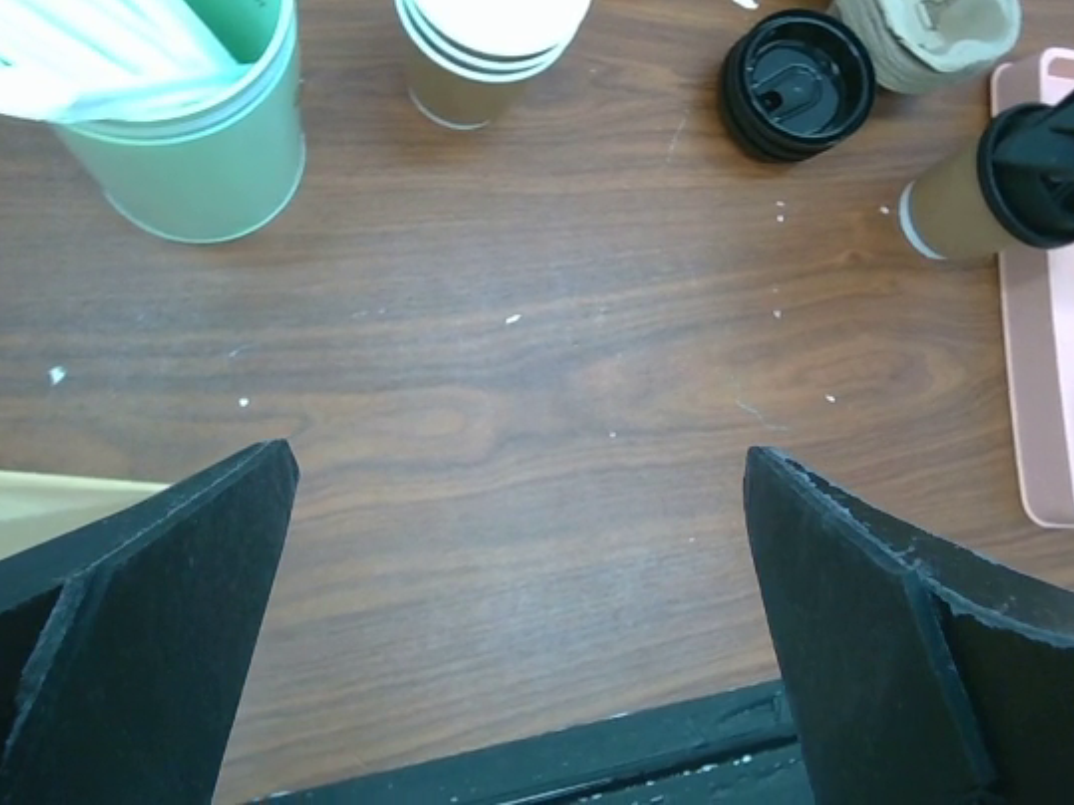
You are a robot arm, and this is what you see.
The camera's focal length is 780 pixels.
Which way, left or right, should the robot turn its wrist to bring the black lid at (800, 86) to the middle of the picture?
a) left
b) right
Answer: b
If the robot was trying to centre the black lid at (800, 86), did its aim overshoot to the left?
a) yes
b) no
Answer: a
